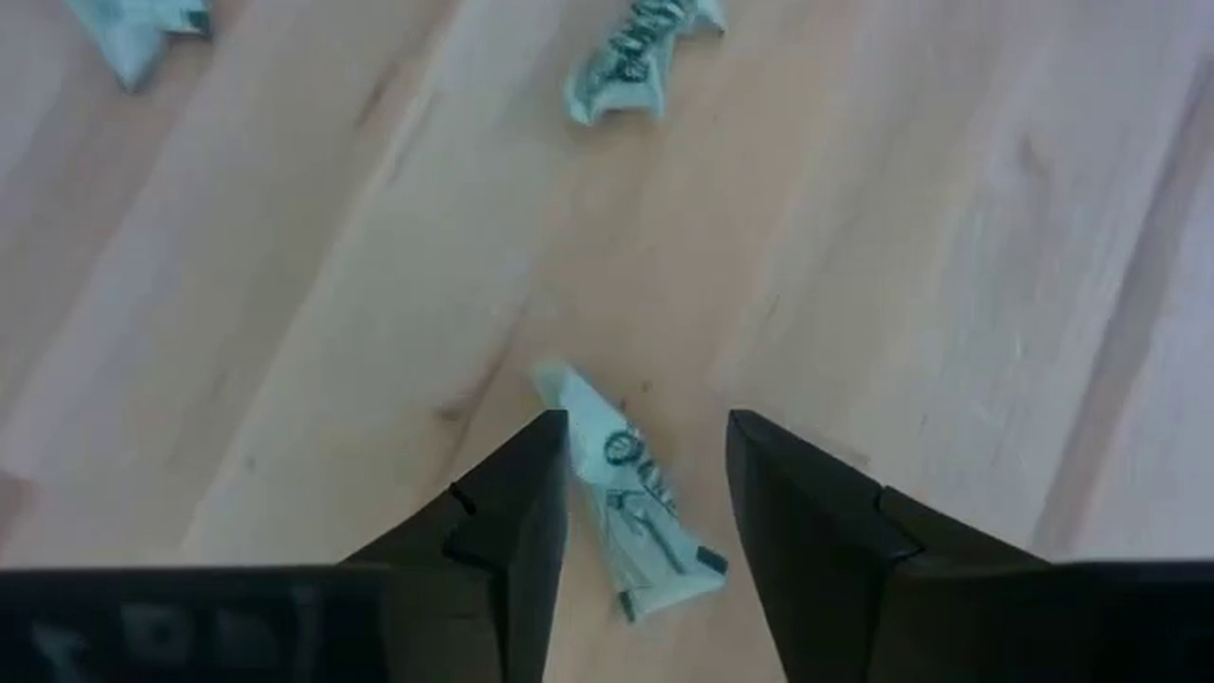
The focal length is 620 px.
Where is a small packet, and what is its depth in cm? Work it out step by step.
Pixel: (668, 568)
Opposite edges: (600, 397), (680, 599)
Span in the image = sqrt((680 - 600)**2 + (599 - 397)**2) = 217 px
True span ~ 4.5 cm
Depth = focal length * true span / span in the image = 620 * 4.5 / 217 = 12.9 cm
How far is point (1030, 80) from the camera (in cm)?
15.7
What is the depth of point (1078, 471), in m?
0.147
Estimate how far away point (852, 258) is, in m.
0.148
